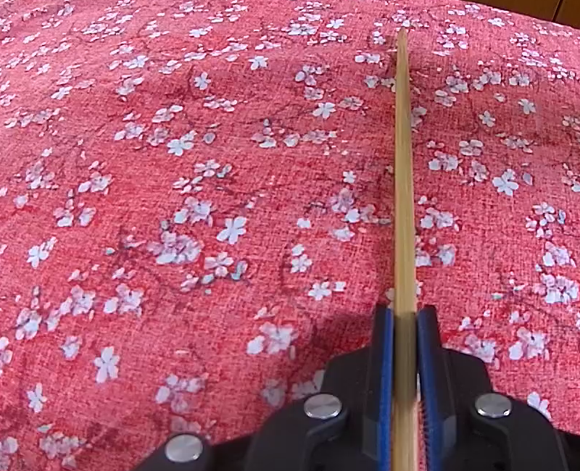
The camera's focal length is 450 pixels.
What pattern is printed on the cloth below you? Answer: It has clusters of pale pink and white blossoms with thin dark twigs.
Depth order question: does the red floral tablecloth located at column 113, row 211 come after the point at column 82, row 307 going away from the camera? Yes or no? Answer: yes
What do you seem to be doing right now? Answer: Holding a thin wooden stick over a cloth
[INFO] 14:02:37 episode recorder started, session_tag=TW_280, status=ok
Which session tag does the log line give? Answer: TW_280
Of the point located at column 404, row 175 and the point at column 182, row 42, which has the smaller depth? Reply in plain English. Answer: Going with the point located at column 404, row 175.
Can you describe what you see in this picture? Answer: A black gripper with blue-lined fingers holds a thin, light wooden stick over a red cloth printed with pale flowers.
